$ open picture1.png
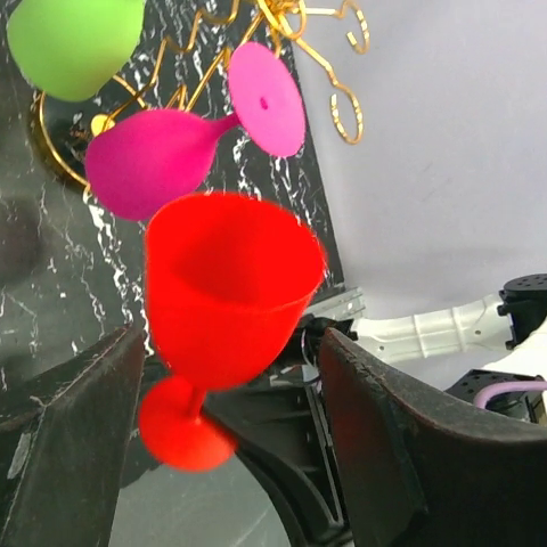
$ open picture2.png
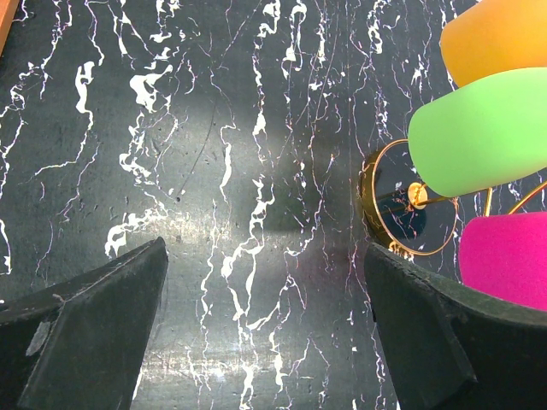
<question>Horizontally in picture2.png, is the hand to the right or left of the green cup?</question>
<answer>left</answer>
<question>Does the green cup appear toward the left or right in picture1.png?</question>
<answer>left</answer>
